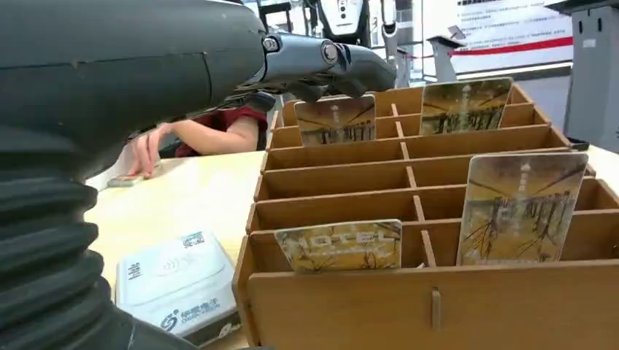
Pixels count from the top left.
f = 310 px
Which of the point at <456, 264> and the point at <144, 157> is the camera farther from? Of the two, the point at <456, 264> and the point at <144, 157>, the farther is the point at <144, 157>.
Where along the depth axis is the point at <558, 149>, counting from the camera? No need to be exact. The z-distance from the camera to the point at <558, 149> is 7 inches.
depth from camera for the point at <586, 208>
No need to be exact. The distance from the camera to the point at <586, 208> is 7 inches.
